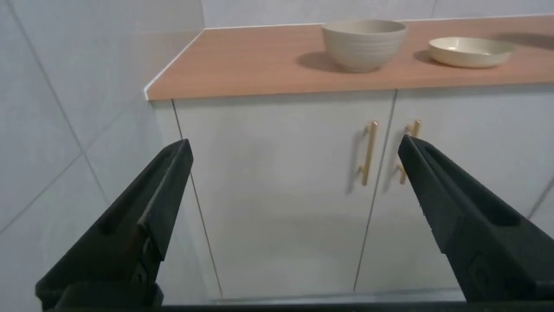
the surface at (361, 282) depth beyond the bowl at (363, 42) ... 412 mm
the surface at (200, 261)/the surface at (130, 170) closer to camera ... the surface at (130, 170)
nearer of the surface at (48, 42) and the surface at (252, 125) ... the surface at (48, 42)
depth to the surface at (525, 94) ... 518 mm
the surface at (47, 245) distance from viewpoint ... 264 mm
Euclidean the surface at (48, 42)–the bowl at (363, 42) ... 412 mm
